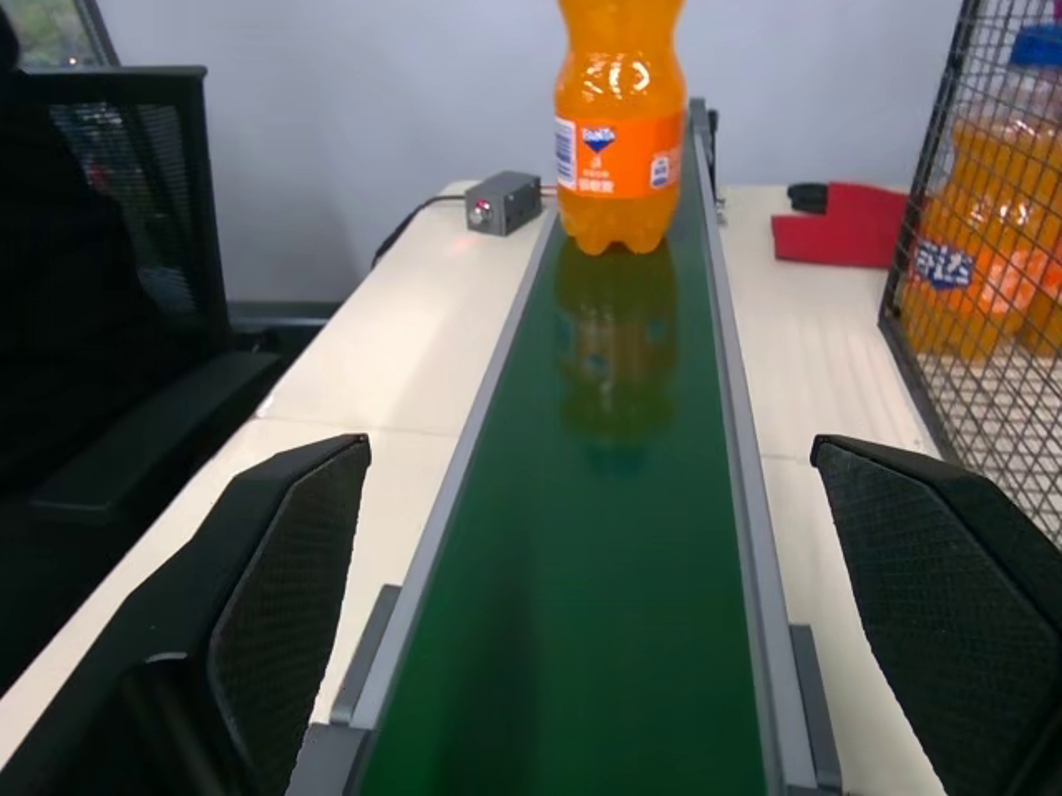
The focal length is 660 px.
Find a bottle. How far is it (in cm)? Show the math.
Position in the image: (621, 87)
Edges: (556, 127), (682, 127)
Span in the image = 682 - 556 = 126 px
Real span ≈ 5.8 cm
Distance from the camera = focal length · real span / span in the image = 660 · 5.8 / 126 = 30.4 cm
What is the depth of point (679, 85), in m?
0.294
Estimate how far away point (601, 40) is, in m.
0.279
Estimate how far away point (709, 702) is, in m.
0.141
